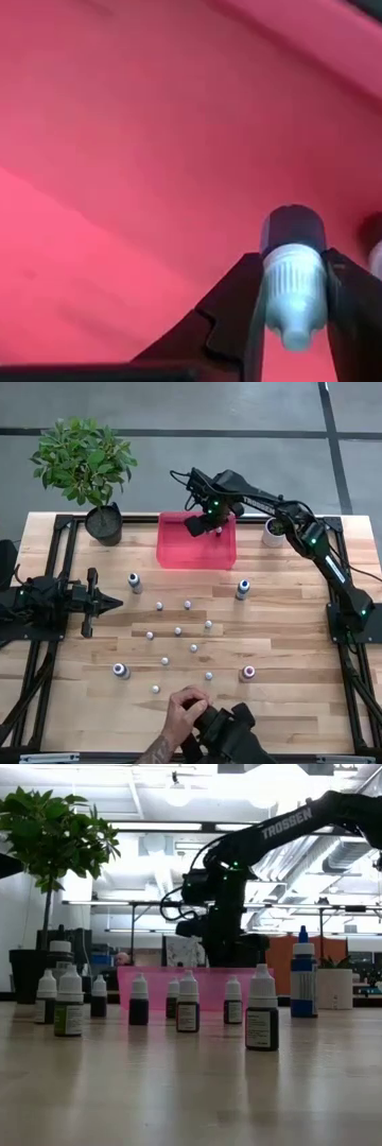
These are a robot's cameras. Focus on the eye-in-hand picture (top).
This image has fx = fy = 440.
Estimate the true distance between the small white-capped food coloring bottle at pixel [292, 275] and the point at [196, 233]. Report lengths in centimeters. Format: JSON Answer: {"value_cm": 7.2}
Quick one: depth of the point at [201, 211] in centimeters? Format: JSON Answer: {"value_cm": 16.0}
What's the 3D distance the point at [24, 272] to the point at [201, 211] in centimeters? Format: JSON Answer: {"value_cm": 7.7}
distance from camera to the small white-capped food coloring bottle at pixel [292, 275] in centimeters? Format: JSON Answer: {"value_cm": 9.3}
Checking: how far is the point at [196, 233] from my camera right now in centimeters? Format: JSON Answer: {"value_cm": 16.2}
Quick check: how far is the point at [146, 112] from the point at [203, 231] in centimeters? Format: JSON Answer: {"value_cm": 4.7}
